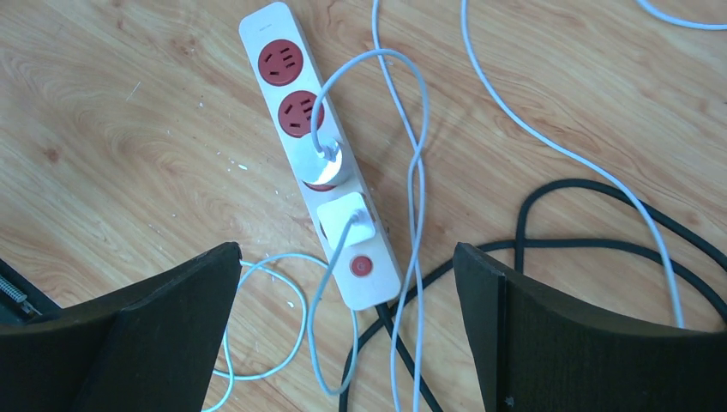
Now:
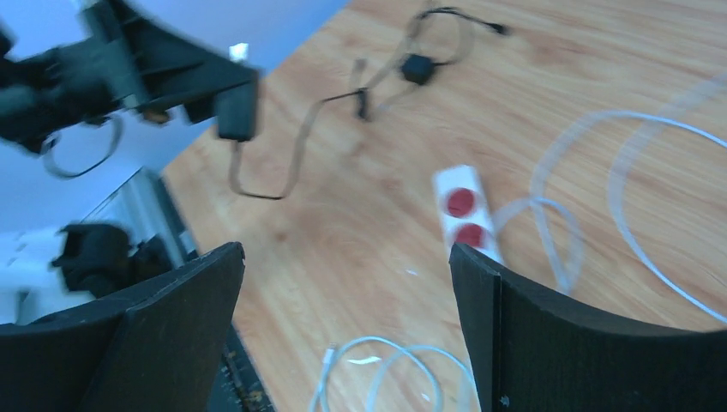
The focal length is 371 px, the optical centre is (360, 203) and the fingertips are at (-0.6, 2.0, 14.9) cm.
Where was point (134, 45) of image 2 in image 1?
out of view
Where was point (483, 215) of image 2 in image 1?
[314, 76]
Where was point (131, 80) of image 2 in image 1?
out of view
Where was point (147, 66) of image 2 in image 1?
out of view
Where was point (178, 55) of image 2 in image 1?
out of view
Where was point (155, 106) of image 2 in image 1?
out of view
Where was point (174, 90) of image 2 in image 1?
out of view
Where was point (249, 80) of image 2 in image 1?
out of view
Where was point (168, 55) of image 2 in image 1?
out of view
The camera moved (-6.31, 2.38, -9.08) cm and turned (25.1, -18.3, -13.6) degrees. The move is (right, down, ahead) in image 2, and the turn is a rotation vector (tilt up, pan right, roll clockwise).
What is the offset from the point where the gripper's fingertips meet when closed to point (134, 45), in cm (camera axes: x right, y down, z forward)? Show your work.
Same point in image 1: out of view, so can't triangulate
Depth ≈ 27.4 cm
Right of the camera ≈ -17.0 cm
Down from the camera ≈ -11.8 cm
From the fingertips = (right, down, depth) − fingertips = (-17.0, -11.8, 27.4) − (-0.6, 2.0, 14.9) = (-16.4, -13.8, 12.5) cm
If I closed now, would that point be between the fingertips? no
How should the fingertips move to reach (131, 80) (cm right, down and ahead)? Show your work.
Same point in image 1: out of view, so can't triangulate
Depth ≈ 27.2 cm
Right of the camera ≈ -17.0 cm
Down from the camera ≈ -9.2 cm
From the fingertips = (right, down, depth) − fingertips = (-17.0, -9.2, 27.2) − (-0.6, 2.0, 14.9) = (-16.4, -11.2, 12.3) cm
If I closed now, would that point be between the fingertips? no
